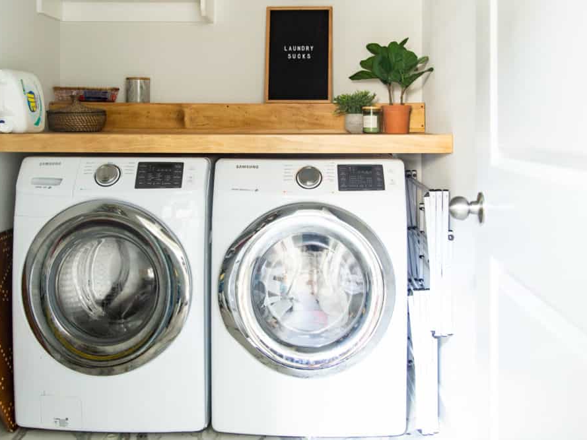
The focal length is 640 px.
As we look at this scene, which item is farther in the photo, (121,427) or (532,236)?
(121,427)

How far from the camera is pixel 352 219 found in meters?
2.08

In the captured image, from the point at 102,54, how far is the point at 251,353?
155 cm

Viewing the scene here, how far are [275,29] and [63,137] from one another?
1.06 m

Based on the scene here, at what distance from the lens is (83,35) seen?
9.28 ft

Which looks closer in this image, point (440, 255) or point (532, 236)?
point (532, 236)

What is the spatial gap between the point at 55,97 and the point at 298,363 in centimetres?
159

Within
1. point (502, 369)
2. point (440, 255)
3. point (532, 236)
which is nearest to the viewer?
point (532, 236)

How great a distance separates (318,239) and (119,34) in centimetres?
142

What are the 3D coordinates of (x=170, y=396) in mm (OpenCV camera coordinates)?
(-410, 589, 2135)

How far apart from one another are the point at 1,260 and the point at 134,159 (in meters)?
0.60

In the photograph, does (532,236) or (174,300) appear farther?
(174,300)

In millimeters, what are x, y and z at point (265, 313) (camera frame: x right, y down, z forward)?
(-93, 304, 2095)

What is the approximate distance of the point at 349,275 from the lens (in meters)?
2.10

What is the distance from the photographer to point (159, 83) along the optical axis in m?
2.84

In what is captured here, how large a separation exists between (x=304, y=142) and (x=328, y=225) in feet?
1.00

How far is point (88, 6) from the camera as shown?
111 inches

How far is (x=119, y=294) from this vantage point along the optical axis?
2.14 m

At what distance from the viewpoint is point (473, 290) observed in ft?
6.35

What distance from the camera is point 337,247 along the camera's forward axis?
2.10 metres

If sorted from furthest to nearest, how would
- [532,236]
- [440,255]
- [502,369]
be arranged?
[440,255], [502,369], [532,236]

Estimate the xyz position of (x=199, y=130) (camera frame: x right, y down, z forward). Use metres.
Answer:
(-0.39, -0.37, 2.68)

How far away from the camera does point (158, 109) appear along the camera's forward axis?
8.83ft
